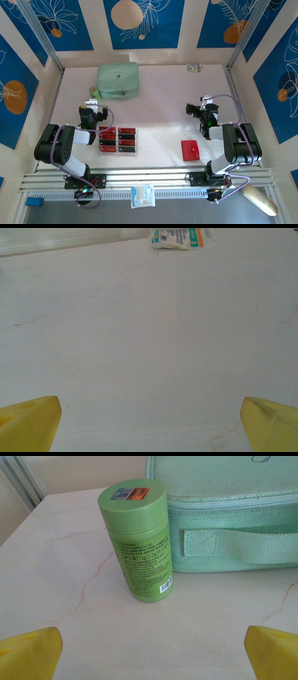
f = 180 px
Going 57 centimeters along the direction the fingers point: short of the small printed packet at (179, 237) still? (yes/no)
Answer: No
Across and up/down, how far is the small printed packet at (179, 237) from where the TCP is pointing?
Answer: Right 5.5 centimeters and up 9.1 centimeters
